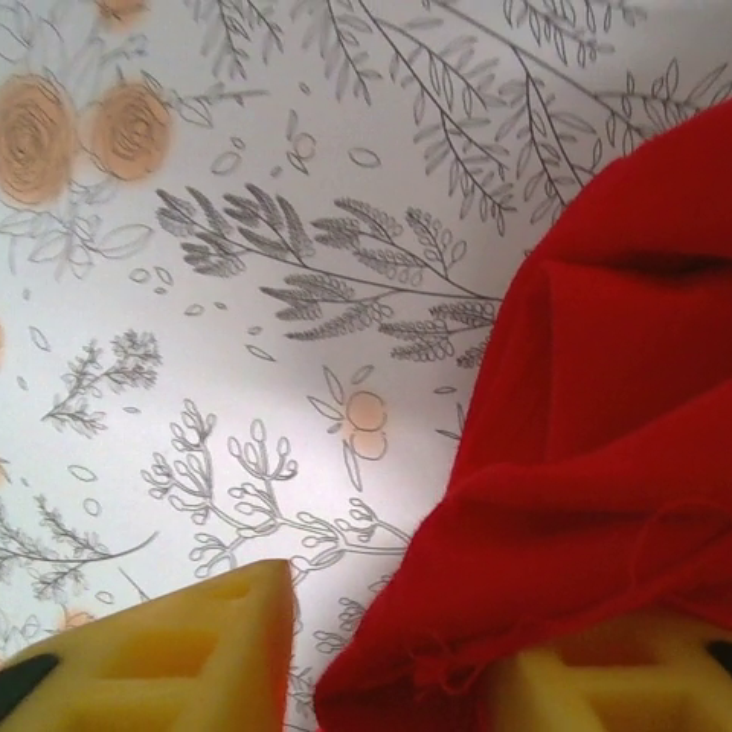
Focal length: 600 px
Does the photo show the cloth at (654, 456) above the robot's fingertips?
yes
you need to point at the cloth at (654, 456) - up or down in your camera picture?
up
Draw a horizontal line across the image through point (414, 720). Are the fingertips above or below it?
above
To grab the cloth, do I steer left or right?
right
